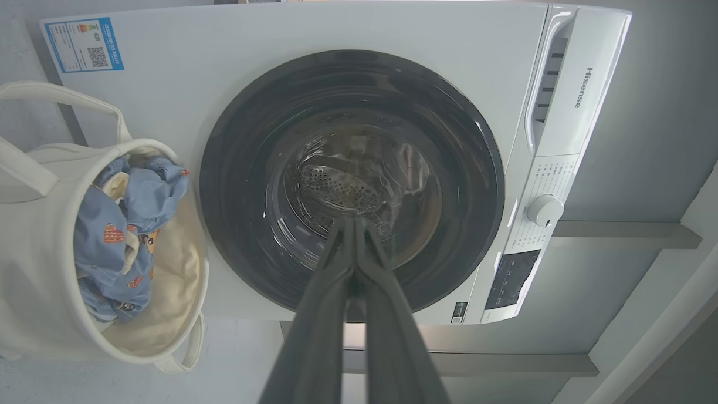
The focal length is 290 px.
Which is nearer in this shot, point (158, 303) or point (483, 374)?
point (158, 303)

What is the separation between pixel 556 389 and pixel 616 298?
85.2cm

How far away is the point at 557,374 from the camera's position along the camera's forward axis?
1.891m

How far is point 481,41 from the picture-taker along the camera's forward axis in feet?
1.157

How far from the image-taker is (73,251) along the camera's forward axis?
0.290m

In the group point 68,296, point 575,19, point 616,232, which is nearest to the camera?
point 68,296

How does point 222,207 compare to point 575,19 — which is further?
point 222,207

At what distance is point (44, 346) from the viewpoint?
334mm

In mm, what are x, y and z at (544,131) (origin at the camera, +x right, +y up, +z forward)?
(271, 103, 419)

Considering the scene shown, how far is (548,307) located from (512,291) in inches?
57.26

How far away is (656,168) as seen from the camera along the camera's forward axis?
4.345 feet

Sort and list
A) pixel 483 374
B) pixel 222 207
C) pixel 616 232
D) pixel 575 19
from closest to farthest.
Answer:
pixel 575 19
pixel 222 207
pixel 616 232
pixel 483 374

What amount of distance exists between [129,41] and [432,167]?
1.529 feet

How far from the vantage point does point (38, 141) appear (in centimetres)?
39.6

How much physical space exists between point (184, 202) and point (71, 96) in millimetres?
211

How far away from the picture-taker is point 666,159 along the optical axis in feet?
4.260

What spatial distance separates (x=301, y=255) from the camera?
1.828 feet

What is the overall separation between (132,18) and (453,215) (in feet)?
1.794

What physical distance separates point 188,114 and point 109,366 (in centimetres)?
52.0

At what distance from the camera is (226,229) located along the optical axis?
485 mm

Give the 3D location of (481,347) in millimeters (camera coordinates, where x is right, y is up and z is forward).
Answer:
(808, -966, 1937)

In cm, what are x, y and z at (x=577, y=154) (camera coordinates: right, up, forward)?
(34.2, 7.4, 44.6)

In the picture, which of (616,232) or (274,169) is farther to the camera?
(616,232)
